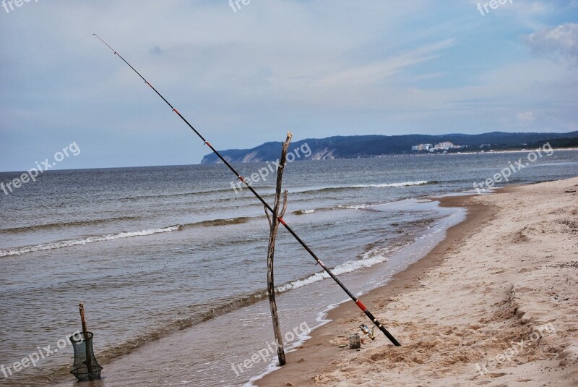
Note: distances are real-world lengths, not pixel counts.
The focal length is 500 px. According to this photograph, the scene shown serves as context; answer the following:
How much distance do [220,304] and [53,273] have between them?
282 inches

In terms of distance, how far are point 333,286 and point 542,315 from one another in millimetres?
6739

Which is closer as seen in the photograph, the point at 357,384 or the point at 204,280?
the point at 357,384

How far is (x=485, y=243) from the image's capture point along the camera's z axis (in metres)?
14.7

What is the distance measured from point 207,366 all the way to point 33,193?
57383mm

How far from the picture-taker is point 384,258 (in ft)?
51.8

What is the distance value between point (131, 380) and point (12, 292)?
770 centimetres

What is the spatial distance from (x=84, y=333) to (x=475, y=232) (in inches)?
583

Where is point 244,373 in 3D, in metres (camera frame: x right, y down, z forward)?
(-0.66, 2.67, 7.37)

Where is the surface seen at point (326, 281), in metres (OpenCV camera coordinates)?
(1.02, 2.37, 13.34)

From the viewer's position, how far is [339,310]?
407 inches

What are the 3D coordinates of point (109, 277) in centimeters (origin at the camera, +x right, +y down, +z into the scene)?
(-536, 250, 1484)

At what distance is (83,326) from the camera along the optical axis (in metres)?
7.23

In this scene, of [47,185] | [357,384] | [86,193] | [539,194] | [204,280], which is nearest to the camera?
[357,384]

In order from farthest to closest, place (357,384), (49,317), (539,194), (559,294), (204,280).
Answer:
(539,194) > (204,280) > (49,317) > (559,294) > (357,384)

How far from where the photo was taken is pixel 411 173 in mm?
79188

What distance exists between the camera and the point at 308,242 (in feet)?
64.6

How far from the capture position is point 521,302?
7195 mm

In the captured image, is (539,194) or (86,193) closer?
(539,194)

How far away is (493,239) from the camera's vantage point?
15.0 metres

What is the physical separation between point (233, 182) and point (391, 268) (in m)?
52.6

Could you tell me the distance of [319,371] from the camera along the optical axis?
22.1 feet

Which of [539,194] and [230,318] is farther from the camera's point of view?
[539,194]
